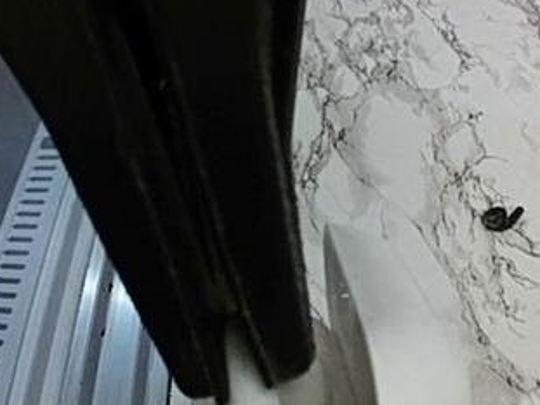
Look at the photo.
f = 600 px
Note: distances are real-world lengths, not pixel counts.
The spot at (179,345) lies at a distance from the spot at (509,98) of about 484 mm.
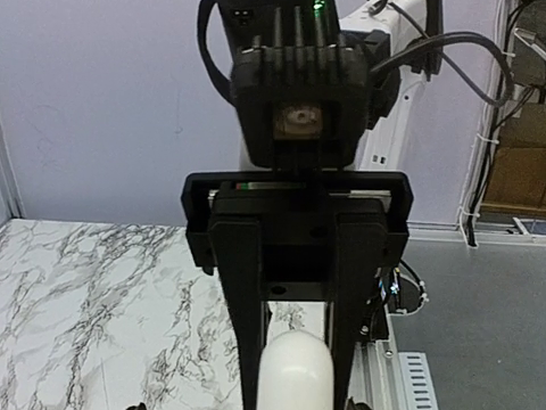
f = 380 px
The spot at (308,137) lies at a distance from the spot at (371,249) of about 54 mm.
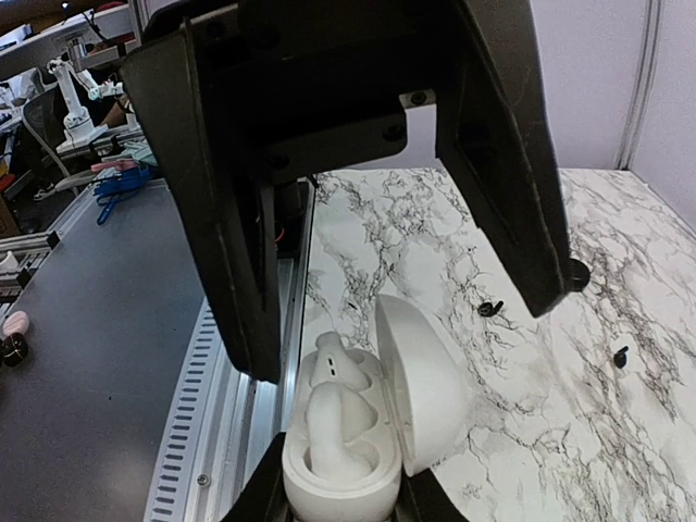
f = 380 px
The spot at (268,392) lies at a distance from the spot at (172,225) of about 374 mm.
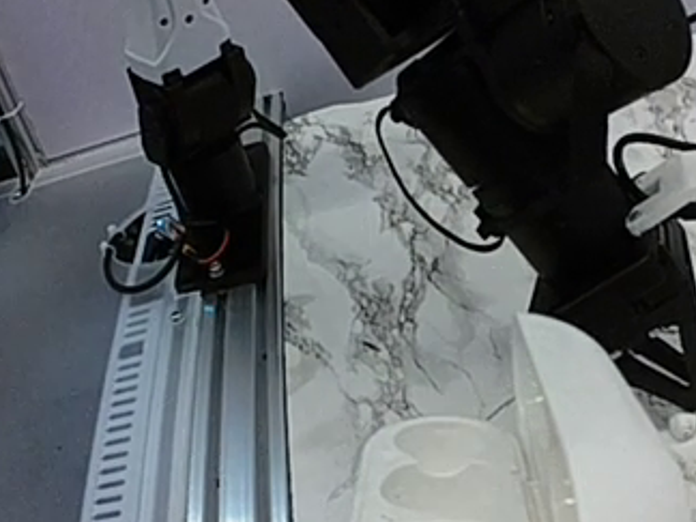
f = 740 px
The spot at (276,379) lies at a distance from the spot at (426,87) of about 222 mm.
